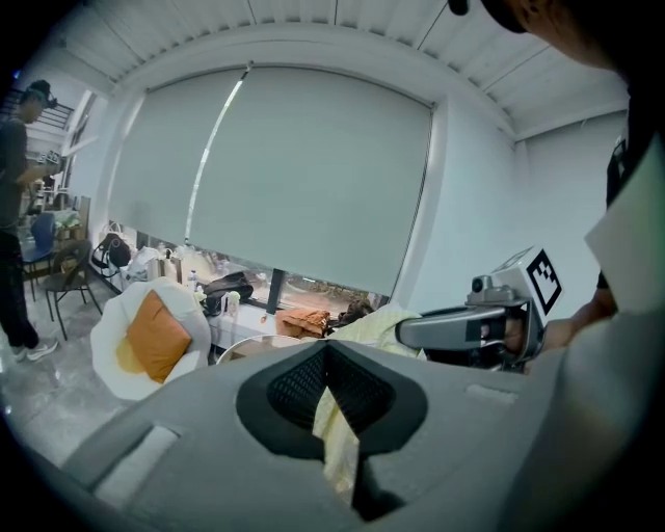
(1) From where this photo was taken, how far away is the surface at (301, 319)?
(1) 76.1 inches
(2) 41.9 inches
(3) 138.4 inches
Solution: (2) 41.9 inches
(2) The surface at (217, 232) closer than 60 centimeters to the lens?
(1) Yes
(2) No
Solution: (2) No
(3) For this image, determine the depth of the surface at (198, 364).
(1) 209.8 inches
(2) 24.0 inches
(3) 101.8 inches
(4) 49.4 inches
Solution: (2) 24.0 inches
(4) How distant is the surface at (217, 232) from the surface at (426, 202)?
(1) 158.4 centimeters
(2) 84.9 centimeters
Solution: (1) 158.4 centimeters
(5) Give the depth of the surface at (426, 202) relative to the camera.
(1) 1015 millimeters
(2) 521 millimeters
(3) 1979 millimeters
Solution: (1) 1015 millimeters
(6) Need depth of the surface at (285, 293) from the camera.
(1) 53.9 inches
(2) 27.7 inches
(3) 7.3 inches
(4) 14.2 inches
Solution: (1) 53.9 inches
